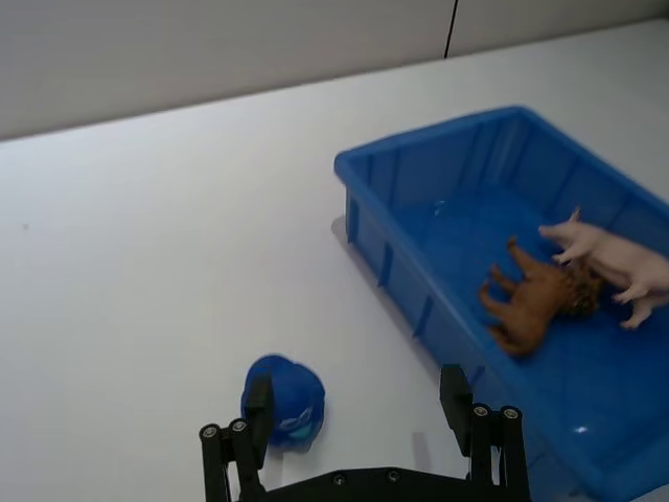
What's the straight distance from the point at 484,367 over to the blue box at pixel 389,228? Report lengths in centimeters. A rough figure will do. about 9 cm
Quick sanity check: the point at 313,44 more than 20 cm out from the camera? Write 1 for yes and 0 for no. 1
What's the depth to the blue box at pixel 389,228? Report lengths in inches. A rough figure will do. about 9 in
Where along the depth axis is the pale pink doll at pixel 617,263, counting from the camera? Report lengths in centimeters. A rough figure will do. about 26 cm
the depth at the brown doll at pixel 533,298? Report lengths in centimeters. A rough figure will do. about 25 cm
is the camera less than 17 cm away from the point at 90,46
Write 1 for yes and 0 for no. 0
